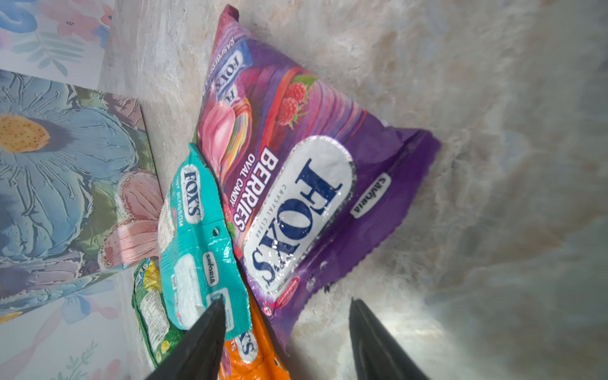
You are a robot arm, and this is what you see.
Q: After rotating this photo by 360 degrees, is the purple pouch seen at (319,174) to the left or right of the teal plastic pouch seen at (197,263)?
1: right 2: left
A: 1
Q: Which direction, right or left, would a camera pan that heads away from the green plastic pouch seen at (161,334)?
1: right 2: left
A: 1
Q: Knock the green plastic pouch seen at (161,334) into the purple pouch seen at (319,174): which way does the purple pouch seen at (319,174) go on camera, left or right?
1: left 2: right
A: 2
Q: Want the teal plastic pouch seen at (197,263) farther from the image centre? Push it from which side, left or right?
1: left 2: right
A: 2
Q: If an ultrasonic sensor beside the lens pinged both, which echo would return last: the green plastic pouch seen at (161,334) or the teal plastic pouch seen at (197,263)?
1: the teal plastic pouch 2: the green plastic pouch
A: 2
